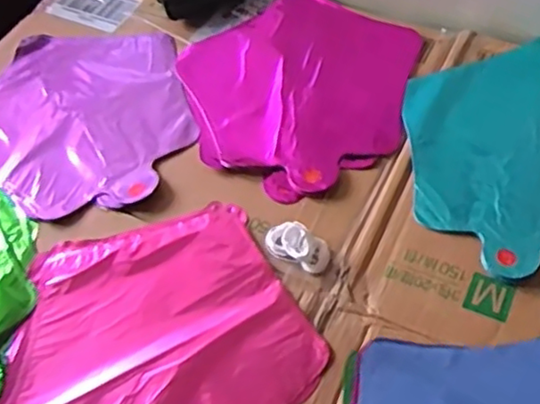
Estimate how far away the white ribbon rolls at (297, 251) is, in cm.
52.0
